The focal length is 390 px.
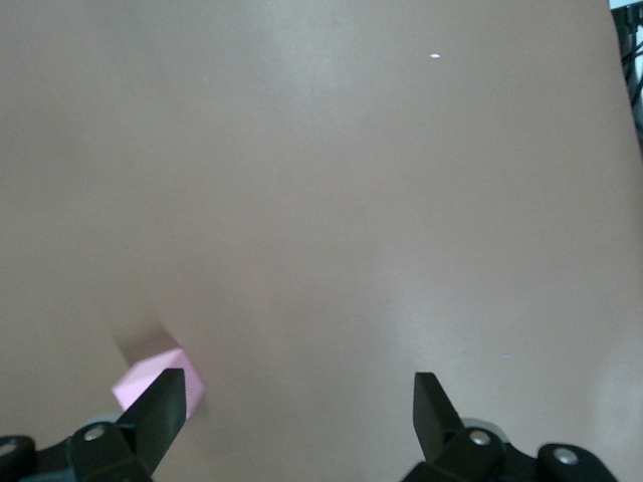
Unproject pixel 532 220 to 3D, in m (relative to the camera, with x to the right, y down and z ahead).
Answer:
(0.241, -0.029, 0.447)

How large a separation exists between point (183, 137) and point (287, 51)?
0.147m

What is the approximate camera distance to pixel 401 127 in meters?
0.428

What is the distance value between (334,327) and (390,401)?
12.3cm

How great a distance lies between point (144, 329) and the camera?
0.475 metres

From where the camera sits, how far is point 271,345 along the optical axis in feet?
1.569

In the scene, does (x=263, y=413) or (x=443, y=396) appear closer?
(x=443, y=396)

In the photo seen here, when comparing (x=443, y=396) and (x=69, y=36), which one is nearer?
(x=443, y=396)

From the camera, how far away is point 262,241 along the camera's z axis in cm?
45.3

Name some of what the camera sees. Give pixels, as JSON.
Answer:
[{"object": "pink block", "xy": [152, 374]}]

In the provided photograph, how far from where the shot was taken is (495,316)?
1.542 ft

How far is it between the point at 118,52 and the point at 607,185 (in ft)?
1.844

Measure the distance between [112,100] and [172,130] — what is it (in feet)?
0.236

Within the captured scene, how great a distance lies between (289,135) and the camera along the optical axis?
430 mm

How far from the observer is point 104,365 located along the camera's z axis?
485 mm

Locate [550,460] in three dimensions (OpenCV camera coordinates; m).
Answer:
(0.055, 0.053, 0.095)

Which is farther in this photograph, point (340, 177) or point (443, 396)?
point (340, 177)

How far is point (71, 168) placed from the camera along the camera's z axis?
43.8 centimetres
